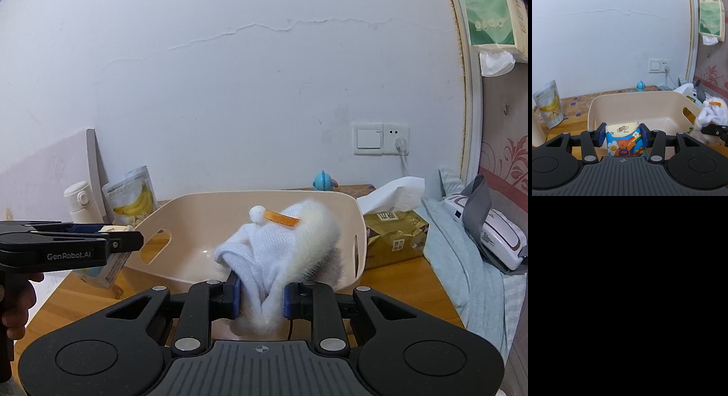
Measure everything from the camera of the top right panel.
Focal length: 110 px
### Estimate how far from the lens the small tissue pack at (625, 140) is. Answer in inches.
Roughly 4.9in from the viewpoint.

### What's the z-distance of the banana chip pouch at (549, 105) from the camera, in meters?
Looks like 0.329m.

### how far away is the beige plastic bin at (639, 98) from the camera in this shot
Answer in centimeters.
The depth is 36.8cm.

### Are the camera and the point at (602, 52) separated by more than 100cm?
No.

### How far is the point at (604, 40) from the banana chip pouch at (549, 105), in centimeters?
Around 40.0cm, point to point.

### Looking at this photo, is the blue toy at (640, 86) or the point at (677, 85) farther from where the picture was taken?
The point at (677, 85), by depth.

